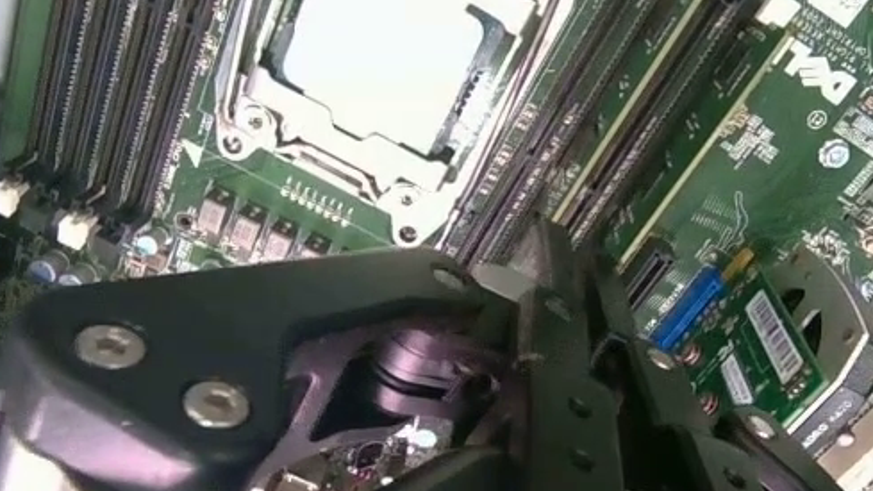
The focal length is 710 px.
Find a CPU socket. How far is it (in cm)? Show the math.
Location: (402, 29)
Edges: (236, 9), (530, 87)
Size in the image = √((530 - 236)² + (87 - 9)²) = 304 px
Actual size ≈ 7.9 cm
Distance = focal length × actual size / size in the image = 710 × 7.9 / 304 = 18.5 cm
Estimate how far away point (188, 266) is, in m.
0.225
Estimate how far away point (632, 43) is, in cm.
18.2
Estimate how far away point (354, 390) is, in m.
0.108
